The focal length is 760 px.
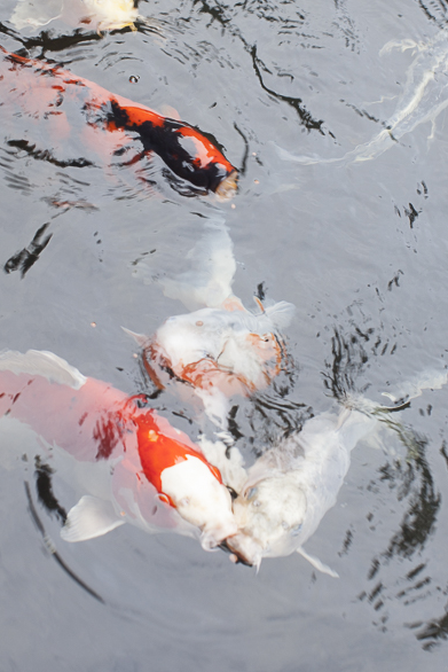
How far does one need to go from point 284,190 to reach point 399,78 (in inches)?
51.2

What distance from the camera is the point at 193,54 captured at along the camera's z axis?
510cm

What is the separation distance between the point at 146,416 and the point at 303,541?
0.99 meters

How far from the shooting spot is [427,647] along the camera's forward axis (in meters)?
3.71

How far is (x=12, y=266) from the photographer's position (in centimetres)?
431

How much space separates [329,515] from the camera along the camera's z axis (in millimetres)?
3932

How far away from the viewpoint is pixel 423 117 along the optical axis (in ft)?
16.5

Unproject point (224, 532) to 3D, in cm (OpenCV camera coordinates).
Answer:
(0, 93, 374)

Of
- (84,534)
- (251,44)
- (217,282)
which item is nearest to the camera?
(84,534)

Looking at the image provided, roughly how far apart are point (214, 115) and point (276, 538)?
8.92 feet

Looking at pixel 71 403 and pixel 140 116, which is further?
pixel 140 116

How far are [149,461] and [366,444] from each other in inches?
45.5

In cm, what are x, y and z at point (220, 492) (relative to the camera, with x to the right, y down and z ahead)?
(-2, 75, 377)

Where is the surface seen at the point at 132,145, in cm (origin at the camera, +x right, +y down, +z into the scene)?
(-58, -120, 466)

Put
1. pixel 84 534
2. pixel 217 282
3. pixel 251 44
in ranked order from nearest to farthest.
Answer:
pixel 84 534 → pixel 217 282 → pixel 251 44

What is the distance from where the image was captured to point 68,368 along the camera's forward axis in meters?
3.98

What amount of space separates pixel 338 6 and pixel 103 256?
2.72m

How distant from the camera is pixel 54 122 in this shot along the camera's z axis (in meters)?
4.65

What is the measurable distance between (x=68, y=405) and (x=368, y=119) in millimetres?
2781

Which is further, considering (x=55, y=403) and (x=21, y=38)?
(x=21, y=38)

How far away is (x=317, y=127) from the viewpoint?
16.3 ft

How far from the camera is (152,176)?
15.3 feet
